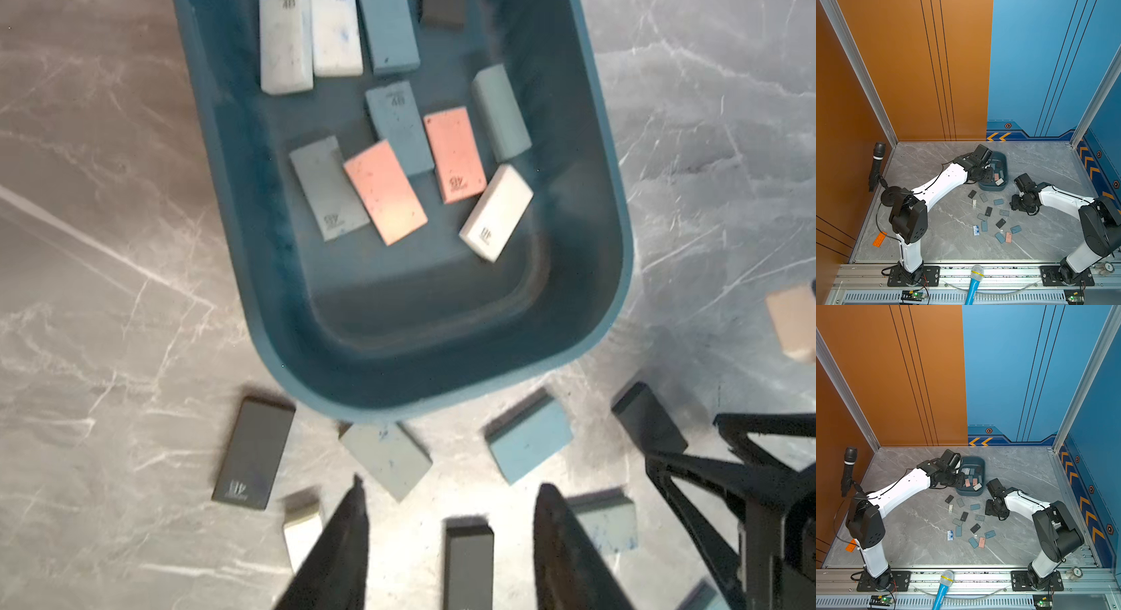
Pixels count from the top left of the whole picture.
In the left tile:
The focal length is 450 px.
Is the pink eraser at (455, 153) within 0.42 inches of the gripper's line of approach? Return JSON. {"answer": false}
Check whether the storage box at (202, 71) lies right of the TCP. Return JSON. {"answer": false}
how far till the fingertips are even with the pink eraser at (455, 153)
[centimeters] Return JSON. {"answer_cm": 17.7}
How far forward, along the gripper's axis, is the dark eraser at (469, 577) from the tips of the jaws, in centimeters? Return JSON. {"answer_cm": 7.5}
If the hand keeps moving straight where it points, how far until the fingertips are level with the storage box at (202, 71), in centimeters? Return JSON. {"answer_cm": 11.3}
